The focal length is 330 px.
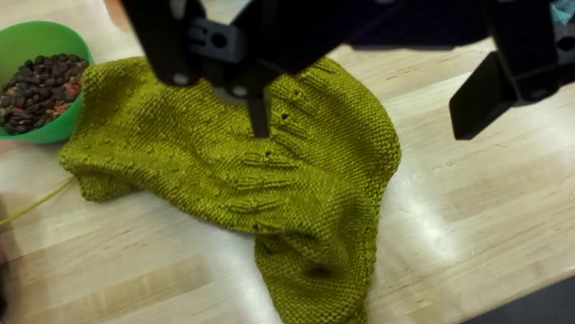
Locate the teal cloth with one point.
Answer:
[564, 11]

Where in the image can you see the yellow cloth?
(211, 166)

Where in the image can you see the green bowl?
(61, 129)

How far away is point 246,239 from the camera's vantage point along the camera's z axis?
1.045 ft
